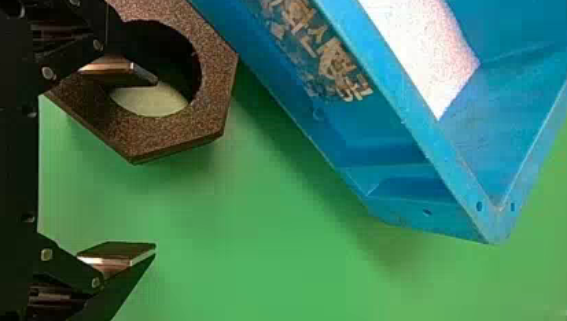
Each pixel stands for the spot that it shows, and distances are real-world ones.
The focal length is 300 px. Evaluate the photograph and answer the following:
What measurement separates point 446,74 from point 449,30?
0.047 m

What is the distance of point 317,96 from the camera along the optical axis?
21.8 centimetres

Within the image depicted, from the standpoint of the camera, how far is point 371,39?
140mm

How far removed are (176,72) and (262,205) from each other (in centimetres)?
11.3

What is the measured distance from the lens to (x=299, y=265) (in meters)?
0.235

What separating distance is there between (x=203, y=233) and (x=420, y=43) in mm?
266

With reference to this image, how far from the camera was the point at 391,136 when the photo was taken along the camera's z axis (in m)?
0.192

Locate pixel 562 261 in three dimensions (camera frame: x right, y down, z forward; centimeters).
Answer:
(37.5, 13.6, 38.9)

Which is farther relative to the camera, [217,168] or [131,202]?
[217,168]

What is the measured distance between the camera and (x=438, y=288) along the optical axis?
0.296 meters

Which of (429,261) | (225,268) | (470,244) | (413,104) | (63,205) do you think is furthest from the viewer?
(470,244)

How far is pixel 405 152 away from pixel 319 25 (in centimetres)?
9.2

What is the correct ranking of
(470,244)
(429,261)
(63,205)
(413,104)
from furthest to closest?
(470,244) → (429,261) → (63,205) → (413,104)

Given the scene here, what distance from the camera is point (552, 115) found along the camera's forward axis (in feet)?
0.692

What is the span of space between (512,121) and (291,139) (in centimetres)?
17.3

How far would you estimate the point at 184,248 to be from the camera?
201mm

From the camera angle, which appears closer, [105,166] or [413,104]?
[413,104]

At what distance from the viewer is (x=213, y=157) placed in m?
0.212

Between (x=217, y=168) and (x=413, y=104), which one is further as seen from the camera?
(x=217, y=168)

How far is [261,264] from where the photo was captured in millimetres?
222

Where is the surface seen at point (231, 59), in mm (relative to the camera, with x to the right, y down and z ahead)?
(-29, -57, 168)

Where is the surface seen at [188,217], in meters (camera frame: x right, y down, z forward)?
(-0.065, 0.039, 0.203)

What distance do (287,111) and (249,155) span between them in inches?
1.71
